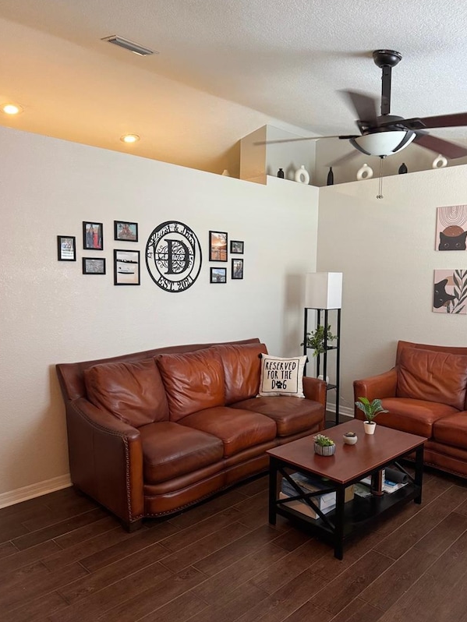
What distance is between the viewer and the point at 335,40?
9.78ft

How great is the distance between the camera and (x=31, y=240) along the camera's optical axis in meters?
3.19

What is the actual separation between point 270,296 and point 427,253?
165cm

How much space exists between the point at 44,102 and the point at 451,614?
14.5ft

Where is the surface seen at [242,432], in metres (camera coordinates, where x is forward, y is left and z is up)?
(3.37, -0.06, -0.88)

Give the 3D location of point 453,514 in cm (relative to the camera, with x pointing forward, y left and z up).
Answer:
(310, -146, -135)

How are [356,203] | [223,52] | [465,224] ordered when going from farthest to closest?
[356,203] > [465,224] > [223,52]

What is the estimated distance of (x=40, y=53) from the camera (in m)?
3.29

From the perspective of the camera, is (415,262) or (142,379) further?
(415,262)

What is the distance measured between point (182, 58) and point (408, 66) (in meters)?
1.64

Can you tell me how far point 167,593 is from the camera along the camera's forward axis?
2299mm

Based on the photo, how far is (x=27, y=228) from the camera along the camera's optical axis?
3.17 metres

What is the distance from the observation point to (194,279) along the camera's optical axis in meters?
4.29

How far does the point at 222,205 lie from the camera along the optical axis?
14.7ft

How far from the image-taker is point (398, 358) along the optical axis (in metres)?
4.68

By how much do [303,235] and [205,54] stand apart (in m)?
2.49

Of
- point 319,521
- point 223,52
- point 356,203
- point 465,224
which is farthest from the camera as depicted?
point 356,203

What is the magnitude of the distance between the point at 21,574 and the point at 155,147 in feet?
13.1

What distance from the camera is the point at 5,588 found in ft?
7.63

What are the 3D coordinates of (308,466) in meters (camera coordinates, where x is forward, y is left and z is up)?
(2.74, -0.44, -0.92)

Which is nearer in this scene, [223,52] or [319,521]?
[319,521]

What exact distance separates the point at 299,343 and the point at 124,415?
2717mm

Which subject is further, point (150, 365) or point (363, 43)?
point (150, 365)
